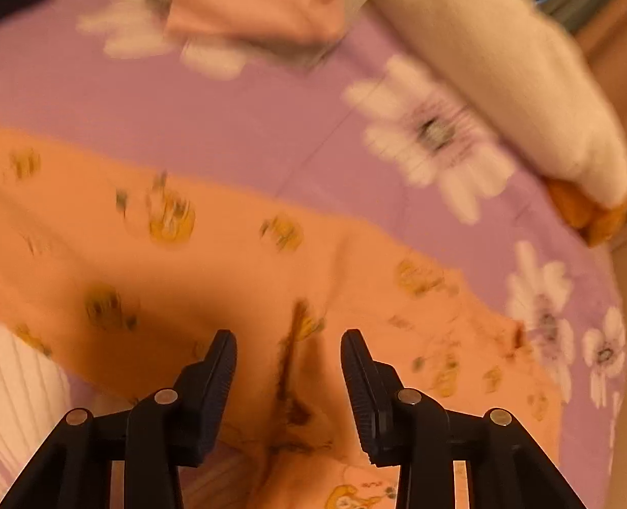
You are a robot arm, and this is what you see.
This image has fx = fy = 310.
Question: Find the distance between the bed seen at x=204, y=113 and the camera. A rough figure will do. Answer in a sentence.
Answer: In camera coordinates, the bed seen at x=204, y=113 has a depth of 21cm.

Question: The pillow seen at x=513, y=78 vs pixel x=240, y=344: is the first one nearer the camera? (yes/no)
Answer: No

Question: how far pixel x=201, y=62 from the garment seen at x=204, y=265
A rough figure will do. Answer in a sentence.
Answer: The distance from pixel x=201, y=62 to the garment seen at x=204, y=265 is 21cm.

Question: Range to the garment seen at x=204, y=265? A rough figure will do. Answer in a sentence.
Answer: The distance from the camera to the garment seen at x=204, y=265 comes out to 16cm.

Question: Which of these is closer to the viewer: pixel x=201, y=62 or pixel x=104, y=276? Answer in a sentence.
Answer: Comparing pixel x=201, y=62 with pixel x=104, y=276, the nearer to the camera is pixel x=104, y=276.

